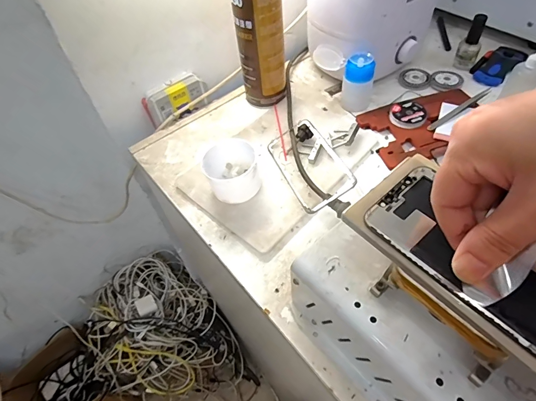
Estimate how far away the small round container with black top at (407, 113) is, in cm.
49.2
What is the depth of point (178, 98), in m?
0.52
